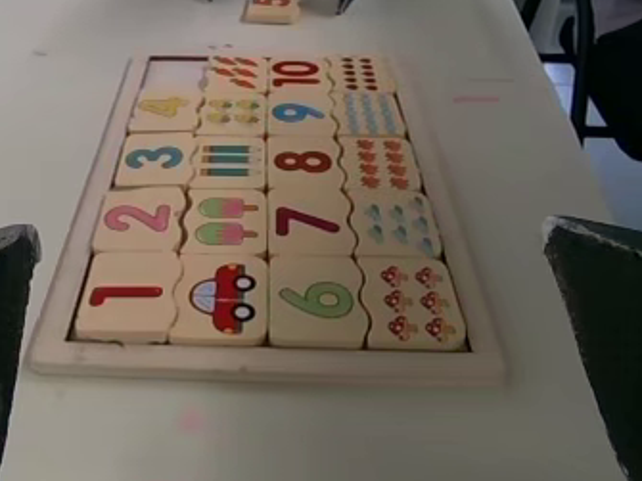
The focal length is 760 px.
> Tell me the width of the number tile at (x=319, y=311) in the real world. (Unit: centimeters) Reply in plain English.
2.6cm or so.
> I want to know how far the puzzle board is from the camera. (Unit: centimeters) Reply in plain English.
Looks like 25.2cm.
> What's the 3D distance the number tile at (x=319, y=311) to the puzzle board at (x=267, y=230) (centimeters)? Reply in plain English.
Estimated: 4.0cm.
